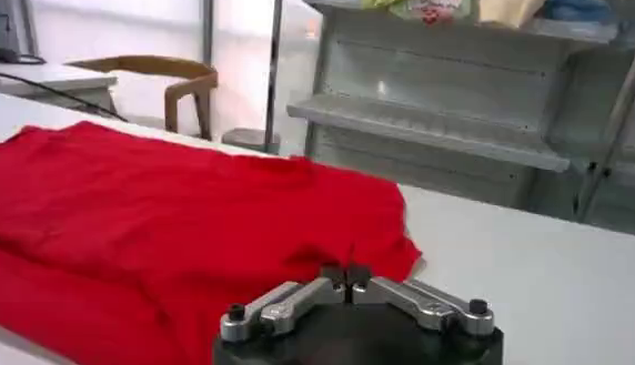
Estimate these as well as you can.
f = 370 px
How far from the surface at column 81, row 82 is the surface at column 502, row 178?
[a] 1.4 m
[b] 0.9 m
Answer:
a
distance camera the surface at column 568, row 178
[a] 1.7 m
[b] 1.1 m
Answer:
b
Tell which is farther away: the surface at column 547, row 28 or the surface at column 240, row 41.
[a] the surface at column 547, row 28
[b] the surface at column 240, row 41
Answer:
b
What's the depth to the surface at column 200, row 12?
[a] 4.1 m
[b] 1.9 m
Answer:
b
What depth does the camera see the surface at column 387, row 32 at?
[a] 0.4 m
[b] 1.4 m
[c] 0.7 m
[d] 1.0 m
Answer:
b
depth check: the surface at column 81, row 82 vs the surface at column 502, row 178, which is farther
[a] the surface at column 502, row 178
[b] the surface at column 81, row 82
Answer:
a
